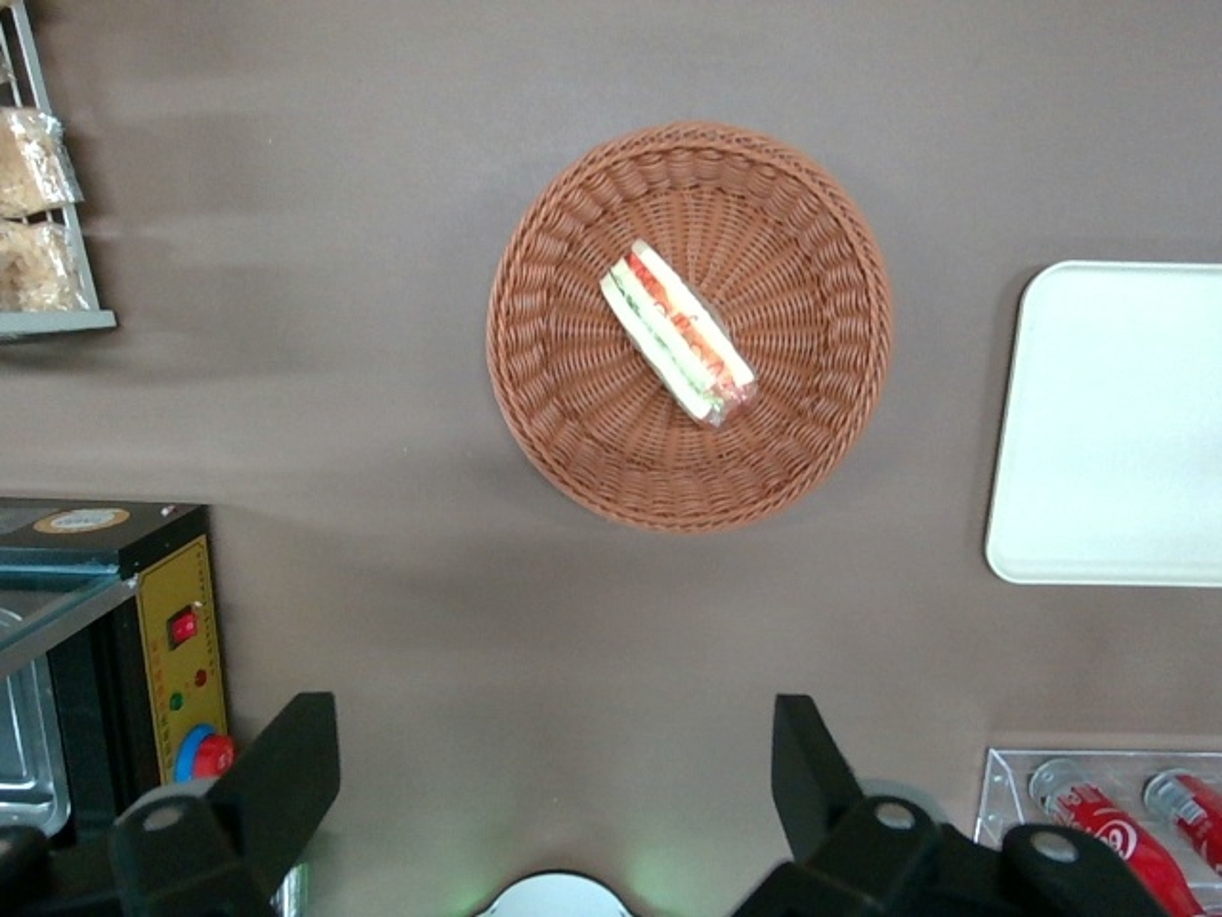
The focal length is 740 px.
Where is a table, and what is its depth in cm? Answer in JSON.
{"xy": [382, 572], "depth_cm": 64.0}
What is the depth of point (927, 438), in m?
0.607
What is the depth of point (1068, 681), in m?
0.657
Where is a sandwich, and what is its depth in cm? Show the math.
Pixel: (678, 335)
Endpoints: (645, 356), (707, 310)
Size in pixels = √((707 - 645)² + (356 - 310)²) = 77 px
Physical size ≈ 5.1 cm
Depth = focal length × physical size / size in pixels = 740 × 5.1 / 77 = 49.0 cm
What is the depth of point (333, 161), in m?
0.561
